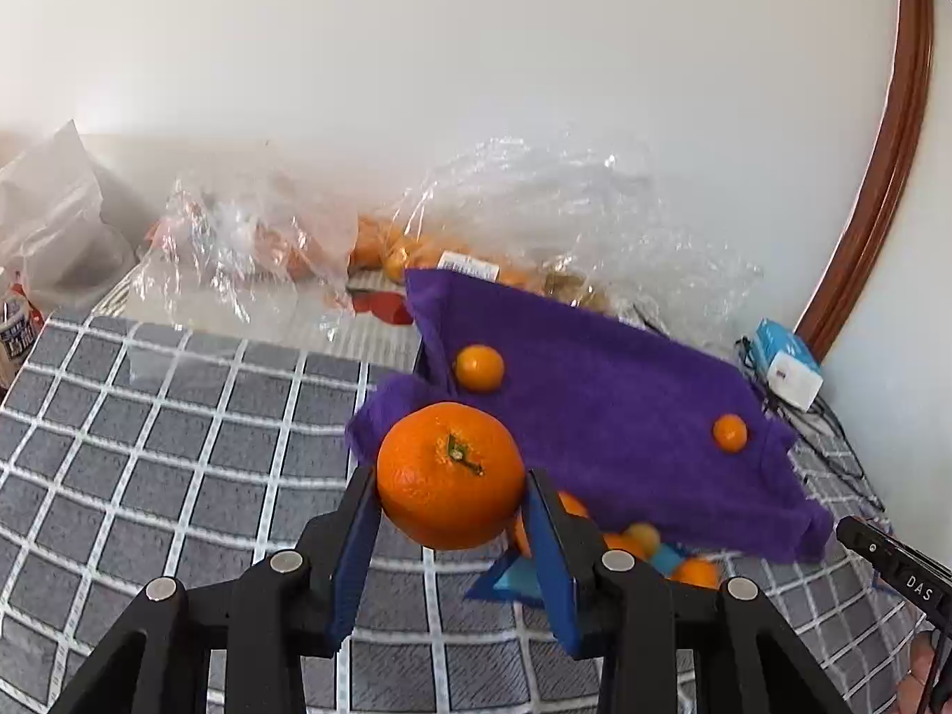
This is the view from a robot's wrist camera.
how wide is the small orange located at 447,466, more than 6 centimeters? (Y/N)
N

I'm trying to tell which is farther from the camera, the purple towel or the small orange located at 447,466.
the purple towel

Now find how far the small orange located at 447,466 is from the purple towel located at 611,406. (Unit: centimeters) A rough figure will do.
about 26 centimeters

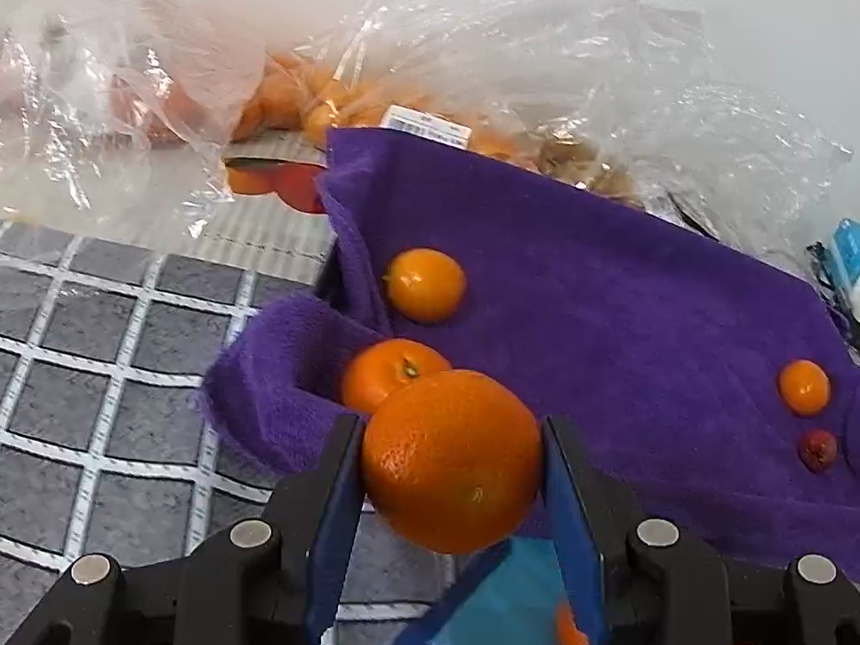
how wide is the big orange located at 453,445, more than 6 centimeters? (Y/N)
N

I'm trying to tell which is farther from the camera, the big orange located at 453,445 or the purple towel.
the purple towel

Now find how far the big orange located at 453,445 is from the purple towel located at 616,320. (Unit: centimeters) A rough figure will do.
about 21 centimeters

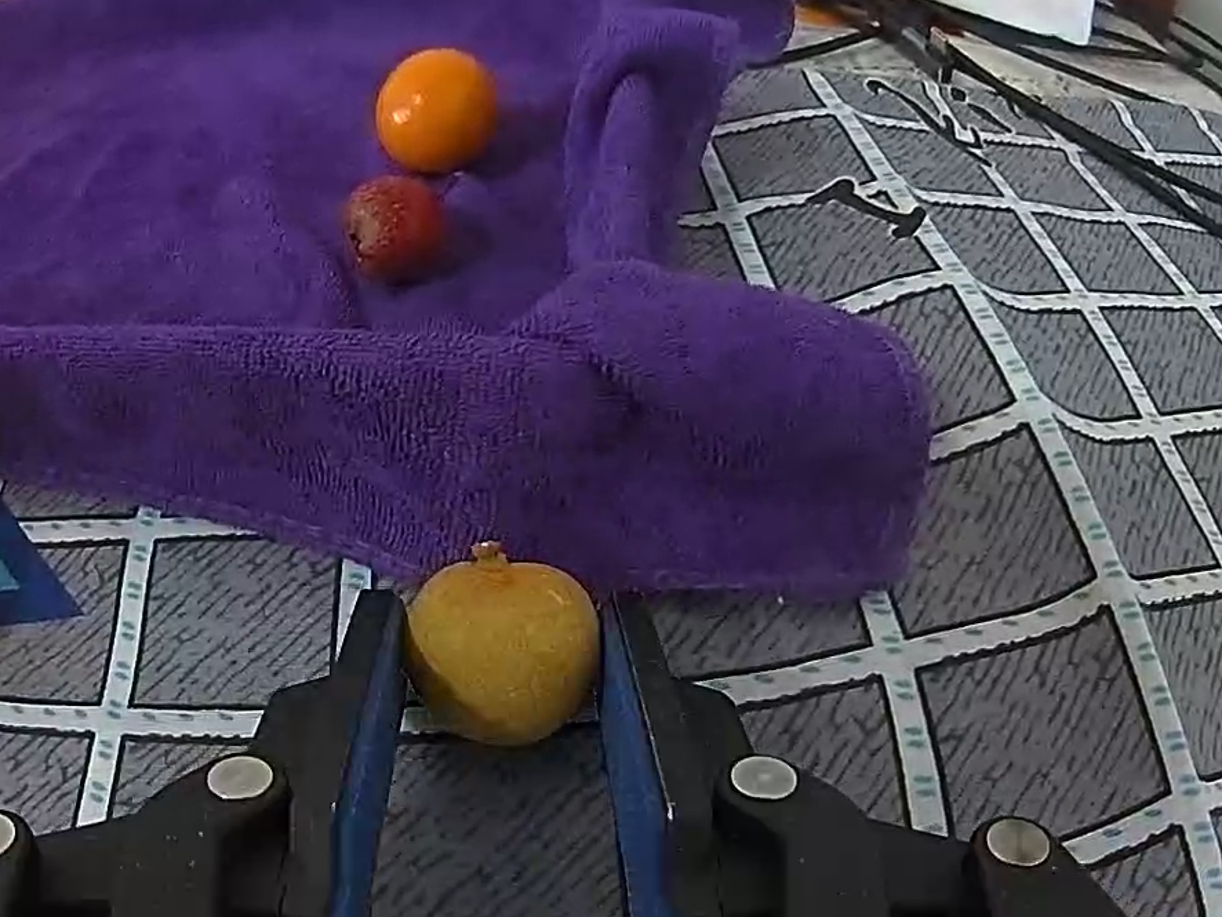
how wide is the small red fruit located at 396,218, more than 5 centimeters? (Y/N)
N

Now find how far the small red fruit located at 396,218 is from the orange located at 433,106. (Unit: centimeters) A rough figure will do.
about 4 centimeters

